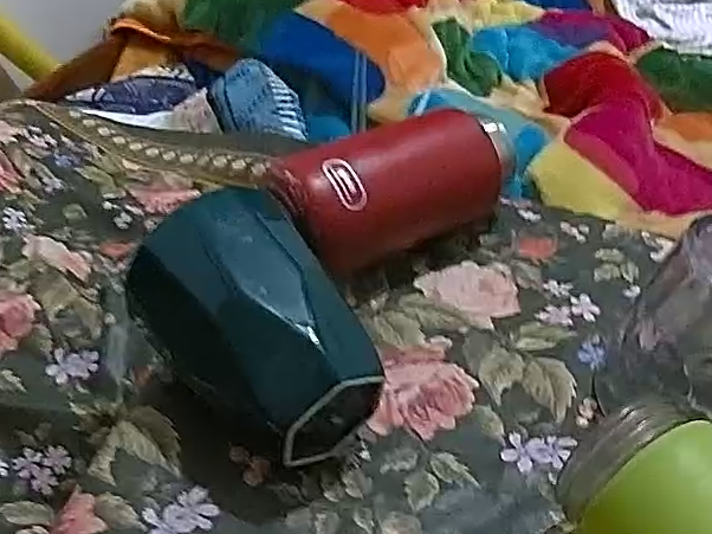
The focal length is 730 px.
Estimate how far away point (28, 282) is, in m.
0.36
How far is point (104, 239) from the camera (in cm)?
42.7
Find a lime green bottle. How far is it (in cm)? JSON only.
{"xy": [666, 504], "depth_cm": 20.2}
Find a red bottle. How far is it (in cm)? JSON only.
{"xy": [370, 194], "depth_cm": 30.6}
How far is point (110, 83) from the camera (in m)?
0.67
